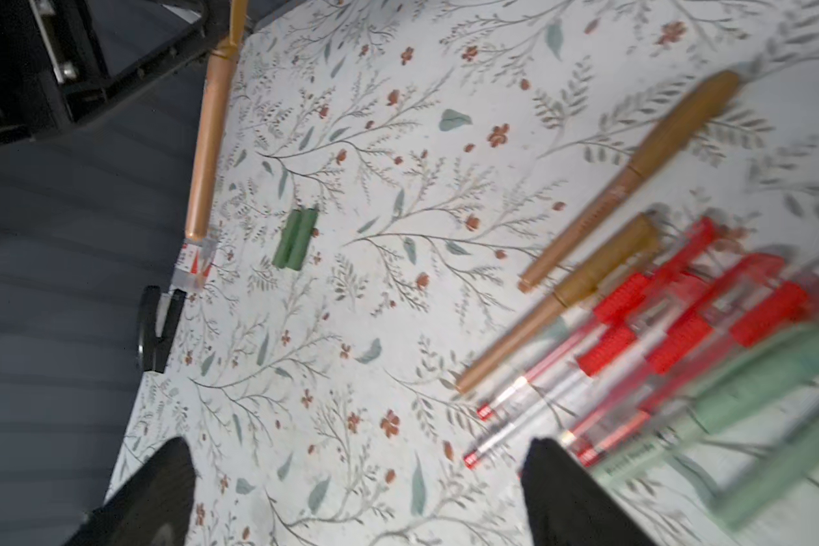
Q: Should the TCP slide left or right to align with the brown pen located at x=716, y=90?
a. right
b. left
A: a
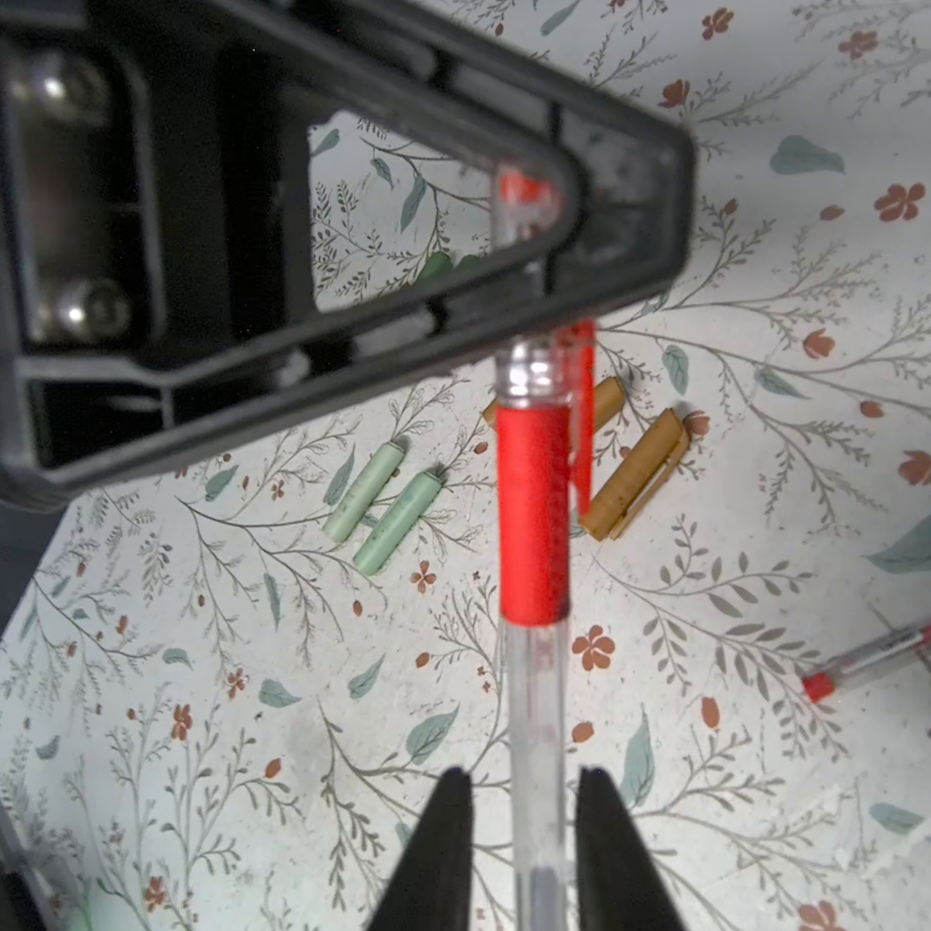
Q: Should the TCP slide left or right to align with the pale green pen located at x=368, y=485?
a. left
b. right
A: a
